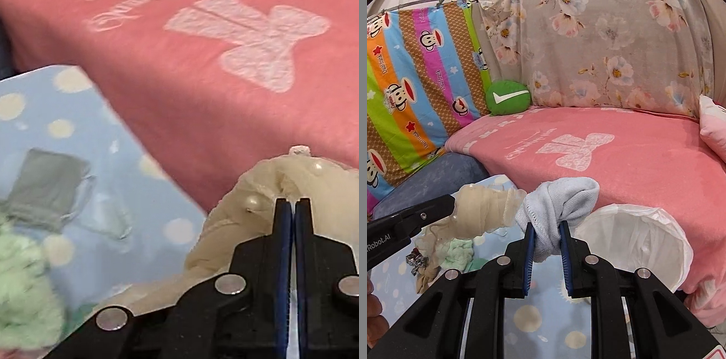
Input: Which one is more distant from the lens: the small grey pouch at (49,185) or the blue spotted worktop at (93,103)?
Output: The blue spotted worktop
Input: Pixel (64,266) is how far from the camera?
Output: Roughly 35.5 cm
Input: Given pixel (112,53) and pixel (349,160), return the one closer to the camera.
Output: Pixel (349,160)
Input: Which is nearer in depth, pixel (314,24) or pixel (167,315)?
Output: Pixel (167,315)
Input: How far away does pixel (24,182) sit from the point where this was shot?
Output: Roughly 39.8 cm
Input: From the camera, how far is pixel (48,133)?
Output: Roughly 46.0 cm
